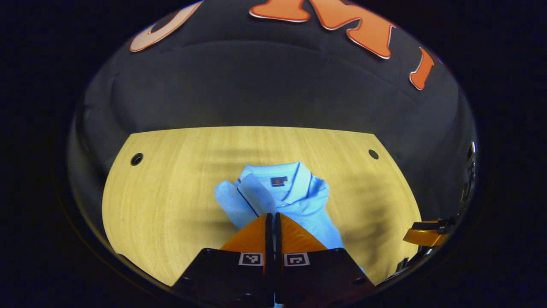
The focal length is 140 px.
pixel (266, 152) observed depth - 0.383 meters.
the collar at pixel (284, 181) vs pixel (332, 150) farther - Pixel (332, 150).
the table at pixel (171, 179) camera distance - 0.277 meters.
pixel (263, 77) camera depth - 0.279 meters.
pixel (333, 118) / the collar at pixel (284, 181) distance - 0.321 meters.
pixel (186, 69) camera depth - 0.203 meters.
